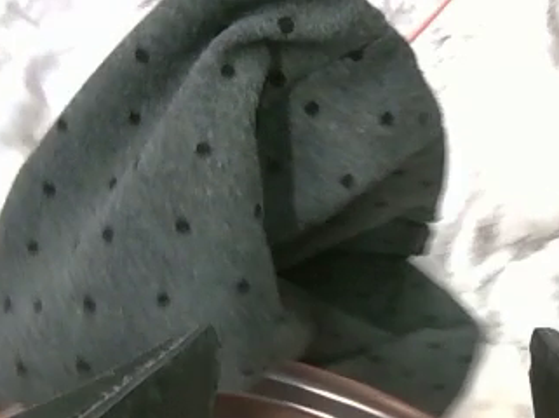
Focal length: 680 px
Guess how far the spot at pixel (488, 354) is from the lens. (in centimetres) About 39.3 cm.
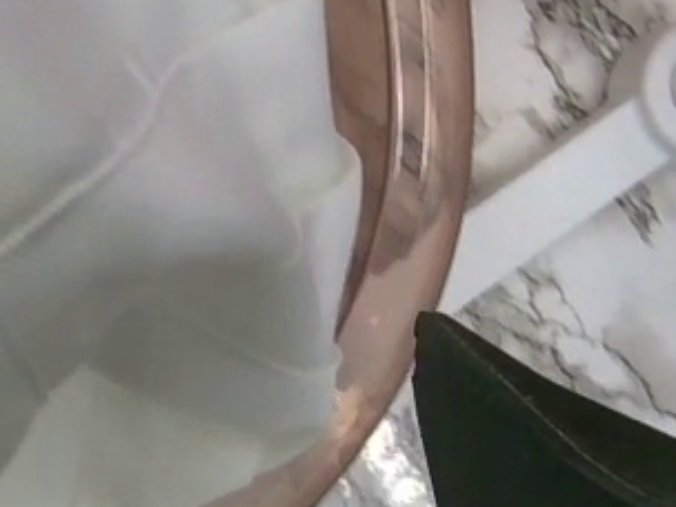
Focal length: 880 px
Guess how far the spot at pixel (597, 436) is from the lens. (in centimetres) About 9.6 cm.
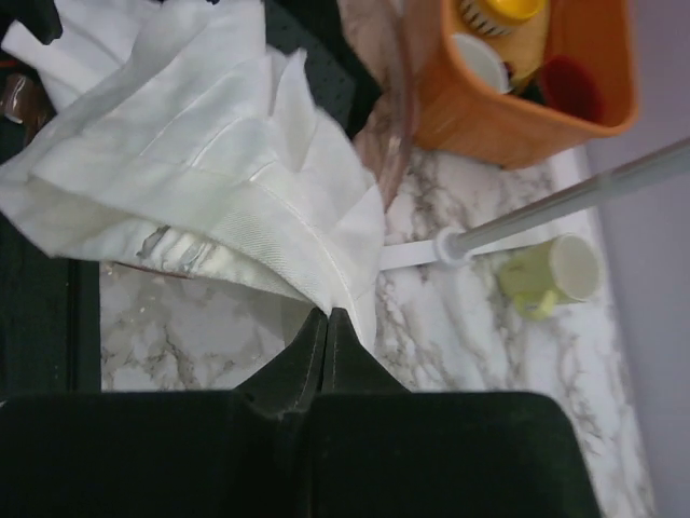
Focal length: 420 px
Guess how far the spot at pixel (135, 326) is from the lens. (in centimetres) About 43.7 cm.
